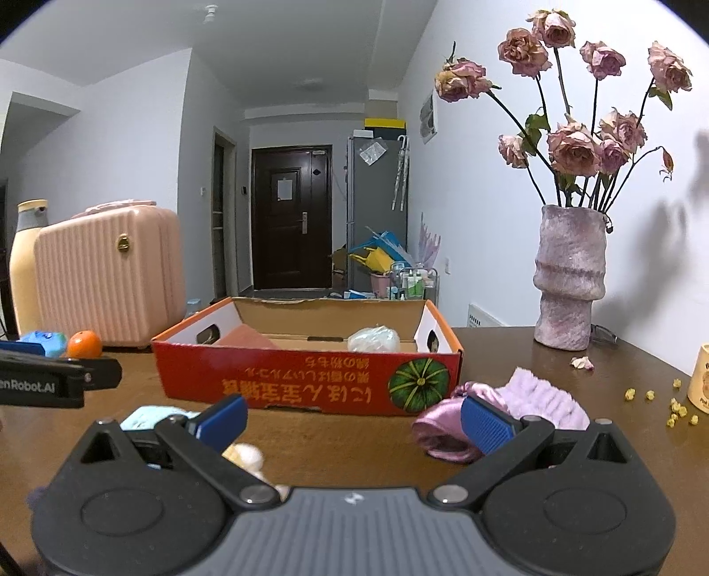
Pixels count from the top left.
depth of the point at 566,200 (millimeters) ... 420
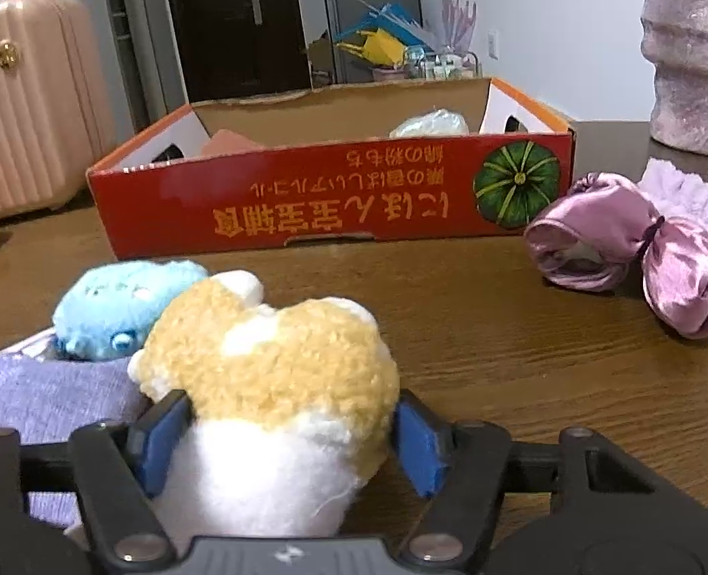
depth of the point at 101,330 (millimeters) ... 216
